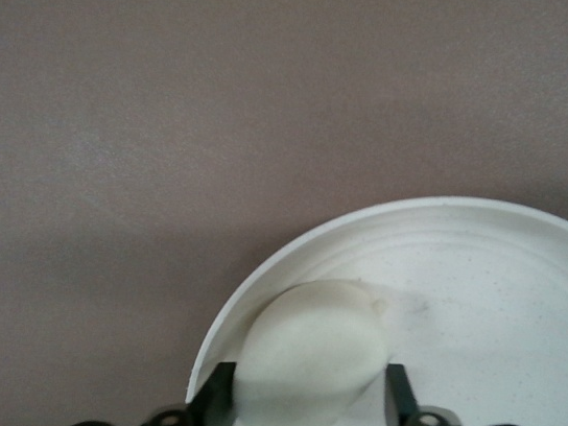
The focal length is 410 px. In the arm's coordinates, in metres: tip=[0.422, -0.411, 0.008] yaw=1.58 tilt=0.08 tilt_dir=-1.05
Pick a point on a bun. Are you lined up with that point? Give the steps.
Bun: at (310, 362)
Where the gripper would land: (309, 398)
Error right in the picture ≈ 0.003 m
Error up in the picture ≈ 0.026 m
Picture right, in the arm's axes = (cos(yaw), sin(yaw)) = (cos(1.58), sin(1.58)) = (-0.009, 1.000)
Picture up, in the arm's axes = (-sin(yaw), cos(yaw)) = (-1.000, -0.009)
Move = error right · picture right + error up · picture up = 0.003 · (-0.009, 1.000) + 0.026 · (-1.000, -0.009) = (-0.026, 0.003) m
New position = tip + move = (0.422, -0.411) + (-0.026, 0.003) = (0.396, -0.408) m
Distance to move = √((-0.026)² + 0.003²) = 0.026 m
Lined up (within 0.02 m)? 0.026 ≥ 0.02, so no
